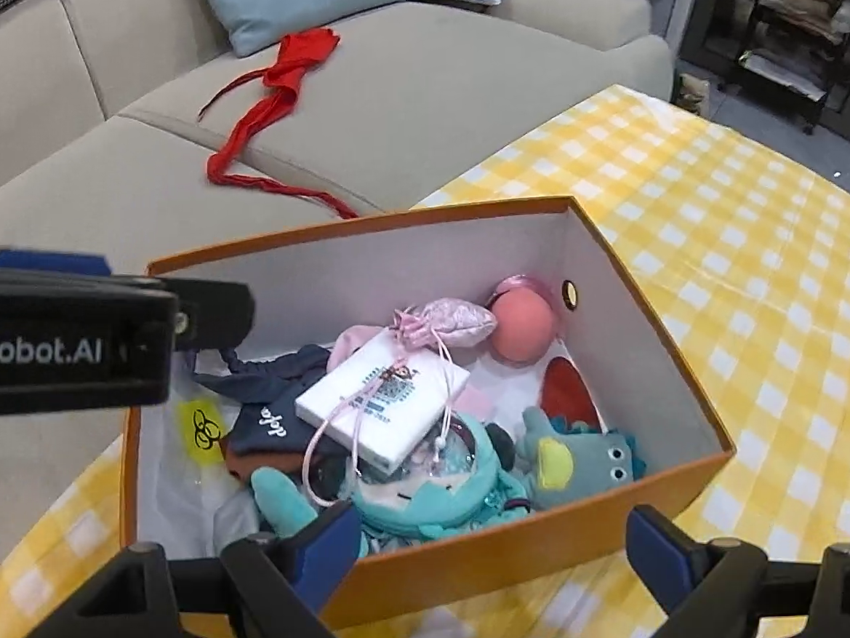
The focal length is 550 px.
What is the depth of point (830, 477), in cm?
37.3
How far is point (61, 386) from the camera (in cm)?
8.1
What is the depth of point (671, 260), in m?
0.498
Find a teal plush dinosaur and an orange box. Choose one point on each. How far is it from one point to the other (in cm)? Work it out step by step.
Teal plush dinosaur: pixel (574, 466), depth ≈ 31.9 cm
Orange box: pixel (320, 279), depth ≈ 33.5 cm
Difference in the image plane ≈ 19.8 cm
Depth difference = 33.5 − 31.9 = 1.6 cm
Distance = √(difference in the image plane² + depth difference²) = √(19.8² + 1.6²) = 19.9 cm
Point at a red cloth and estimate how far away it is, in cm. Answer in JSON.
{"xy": [299, 52], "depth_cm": 63.8}
